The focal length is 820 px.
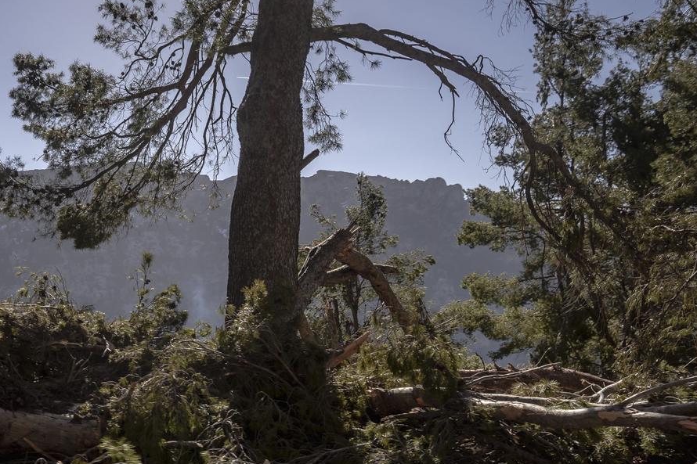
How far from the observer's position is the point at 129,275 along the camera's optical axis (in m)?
8.77

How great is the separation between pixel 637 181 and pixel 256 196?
1361cm

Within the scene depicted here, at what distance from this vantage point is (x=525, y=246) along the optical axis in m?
20.0

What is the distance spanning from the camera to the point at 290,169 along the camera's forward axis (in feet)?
27.3

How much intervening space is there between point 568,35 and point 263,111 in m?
3.90

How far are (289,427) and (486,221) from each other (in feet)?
58.8

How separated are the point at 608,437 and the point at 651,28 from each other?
4923 mm

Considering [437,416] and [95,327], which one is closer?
[437,416]

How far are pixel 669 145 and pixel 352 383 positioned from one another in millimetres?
15345

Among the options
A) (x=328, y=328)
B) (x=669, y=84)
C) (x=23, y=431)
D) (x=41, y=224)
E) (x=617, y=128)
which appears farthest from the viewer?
(x=617, y=128)

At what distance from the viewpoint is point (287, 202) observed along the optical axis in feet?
27.0

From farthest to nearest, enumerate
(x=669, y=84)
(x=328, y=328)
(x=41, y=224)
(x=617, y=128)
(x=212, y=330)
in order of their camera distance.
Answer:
(x=617, y=128)
(x=669, y=84)
(x=41, y=224)
(x=328, y=328)
(x=212, y=330)

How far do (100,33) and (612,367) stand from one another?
760cm

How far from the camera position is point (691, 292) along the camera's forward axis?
6.68 meters

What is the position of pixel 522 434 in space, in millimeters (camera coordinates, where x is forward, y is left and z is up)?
(5547, -1098, -1326)

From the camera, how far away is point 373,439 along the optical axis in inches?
217

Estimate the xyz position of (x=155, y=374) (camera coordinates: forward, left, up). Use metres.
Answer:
(5.27, 1.28, -0.94)

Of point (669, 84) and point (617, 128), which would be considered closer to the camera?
point (669, 84)

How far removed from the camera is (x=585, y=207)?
8.96m

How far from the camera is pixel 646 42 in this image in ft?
28.7

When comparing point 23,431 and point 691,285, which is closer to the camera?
point 23,431

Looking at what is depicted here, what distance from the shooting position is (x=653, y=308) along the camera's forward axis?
23.3ft

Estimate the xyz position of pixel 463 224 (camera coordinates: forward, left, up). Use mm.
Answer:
(21314, -2725, 132)
